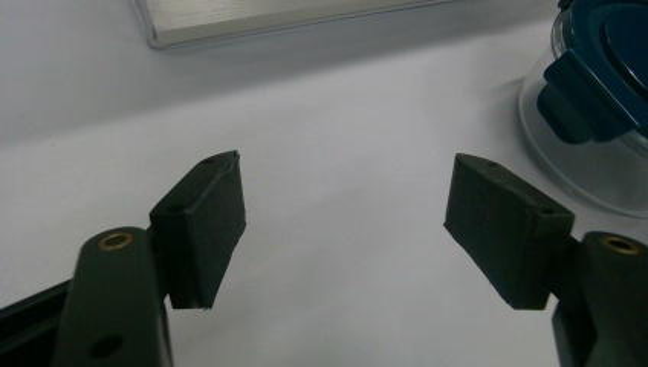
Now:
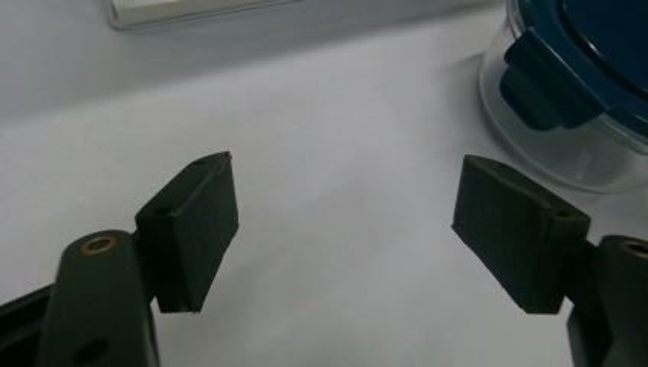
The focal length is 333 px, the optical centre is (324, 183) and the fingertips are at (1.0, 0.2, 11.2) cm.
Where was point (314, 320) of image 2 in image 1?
[319, 321]
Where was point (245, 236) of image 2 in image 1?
[255, 238]
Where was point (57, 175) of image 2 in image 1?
[95, 181]
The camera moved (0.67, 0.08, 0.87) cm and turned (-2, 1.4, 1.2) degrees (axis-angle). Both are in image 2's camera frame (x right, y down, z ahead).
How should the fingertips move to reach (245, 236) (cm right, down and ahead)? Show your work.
Match in image 1: (255, 238)
Lens distortion: small
Without the rotation = (255, 238) rotated by (2, -1.4, -1.2) degrees = (248, 228)
Disparity in y = 228 - 236 = -8 px, too small to triangulate
Estimated depth ~ 14.9 cm
Right of the camera = (x - centre x) * depth / focal length = (245 - 324) * 14.9 / 333 = -3.5 cm
Down from the camera = (y - centre y) * depth / focal length = (236 - 183) * 14.9 / 333 = 2.4 cm
From the fingertips = (right, down, depth) - fingertips = (-3.5, 2.4, 14.9) - (1.0, 0.2, 11.2) = (-4.5, 2.2, 3.7) cm
Between the fingers? no
